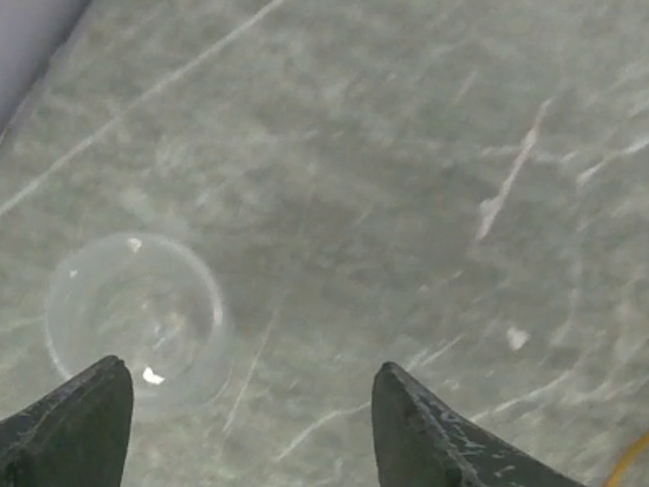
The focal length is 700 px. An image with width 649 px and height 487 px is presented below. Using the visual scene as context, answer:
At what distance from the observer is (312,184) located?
0.43 metres

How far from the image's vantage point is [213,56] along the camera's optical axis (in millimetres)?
443

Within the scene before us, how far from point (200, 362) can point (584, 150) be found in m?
0.28

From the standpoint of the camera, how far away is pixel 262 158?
1.414 feet

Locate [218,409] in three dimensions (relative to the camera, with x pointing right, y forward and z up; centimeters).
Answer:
(-6.1, 39.2, -9.5)

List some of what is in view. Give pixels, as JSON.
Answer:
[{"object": "clear wine glass", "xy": [137, 318]}]

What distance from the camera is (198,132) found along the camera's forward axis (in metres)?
0.43

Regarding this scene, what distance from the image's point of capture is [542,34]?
1.560 feet

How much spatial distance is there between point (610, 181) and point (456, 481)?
16.35 inches

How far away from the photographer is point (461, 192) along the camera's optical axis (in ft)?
1.45

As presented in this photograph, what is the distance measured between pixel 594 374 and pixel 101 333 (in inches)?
11.55

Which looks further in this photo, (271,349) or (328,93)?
(328,93)

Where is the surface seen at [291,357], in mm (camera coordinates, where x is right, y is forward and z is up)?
(-20, 405, -67)

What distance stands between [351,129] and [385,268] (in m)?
0.09

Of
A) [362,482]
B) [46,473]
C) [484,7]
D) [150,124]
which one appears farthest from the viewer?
[484,7]

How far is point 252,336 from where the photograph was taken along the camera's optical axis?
40.5 cm

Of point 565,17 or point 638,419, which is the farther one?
point 565,17

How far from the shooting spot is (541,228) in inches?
17.46
